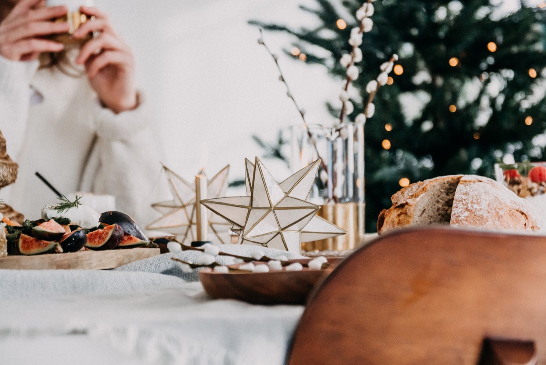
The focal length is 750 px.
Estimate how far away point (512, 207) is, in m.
1.091
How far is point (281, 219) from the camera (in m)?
1.117
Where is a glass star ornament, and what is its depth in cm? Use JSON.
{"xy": [275, 210], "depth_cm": 109.9}
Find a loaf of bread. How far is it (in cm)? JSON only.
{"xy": [458, 206], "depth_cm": 109.4}
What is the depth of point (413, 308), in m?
0.674
